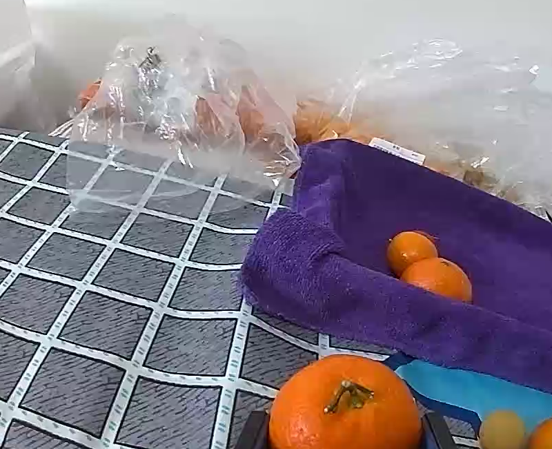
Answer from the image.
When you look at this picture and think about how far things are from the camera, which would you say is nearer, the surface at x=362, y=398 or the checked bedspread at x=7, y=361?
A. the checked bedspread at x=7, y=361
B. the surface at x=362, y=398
B
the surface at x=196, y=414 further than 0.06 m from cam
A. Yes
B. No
A
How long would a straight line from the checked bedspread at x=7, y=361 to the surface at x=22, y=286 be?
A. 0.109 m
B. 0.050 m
B
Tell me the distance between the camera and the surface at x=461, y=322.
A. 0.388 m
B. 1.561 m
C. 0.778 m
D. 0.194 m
D
